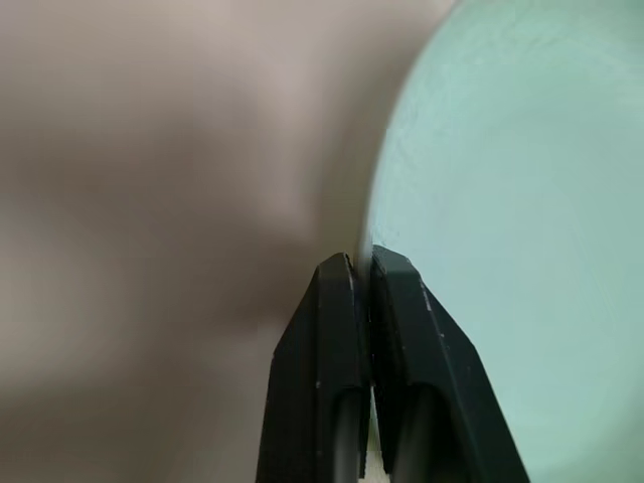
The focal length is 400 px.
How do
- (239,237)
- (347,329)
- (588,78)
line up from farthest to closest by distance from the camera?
(588,78) > (239,237) > (347,329)

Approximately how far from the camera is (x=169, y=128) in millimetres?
100

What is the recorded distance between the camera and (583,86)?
14.2 centimetres

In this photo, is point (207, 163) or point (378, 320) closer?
point (378, 320)

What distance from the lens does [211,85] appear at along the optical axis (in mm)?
109

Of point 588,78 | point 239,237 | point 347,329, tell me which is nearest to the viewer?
point 347,329

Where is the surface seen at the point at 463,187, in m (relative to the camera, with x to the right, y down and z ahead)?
(0.045, -0.017, 0.121)

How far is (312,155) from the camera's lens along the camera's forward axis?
120 mm

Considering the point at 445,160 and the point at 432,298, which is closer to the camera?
the point at 432,298

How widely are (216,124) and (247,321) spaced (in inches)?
2.10

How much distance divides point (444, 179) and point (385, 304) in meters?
0.061

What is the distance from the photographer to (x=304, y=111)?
0.400 feet

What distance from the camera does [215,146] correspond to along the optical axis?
0.105m

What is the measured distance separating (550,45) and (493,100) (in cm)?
2.9

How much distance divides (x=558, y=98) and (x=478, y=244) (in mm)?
65

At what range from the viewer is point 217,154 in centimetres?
10.5

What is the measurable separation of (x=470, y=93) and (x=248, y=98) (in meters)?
0.068

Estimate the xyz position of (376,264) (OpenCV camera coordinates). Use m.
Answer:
(0.013, 0.005, 0.083)

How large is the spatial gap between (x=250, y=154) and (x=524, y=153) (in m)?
0.092

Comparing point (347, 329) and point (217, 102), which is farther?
point (217, 102)

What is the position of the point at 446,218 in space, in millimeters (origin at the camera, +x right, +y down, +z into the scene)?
(39, -7, 118)

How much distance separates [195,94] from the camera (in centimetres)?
10.5

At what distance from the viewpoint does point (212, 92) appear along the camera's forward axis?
10.8 centimetres
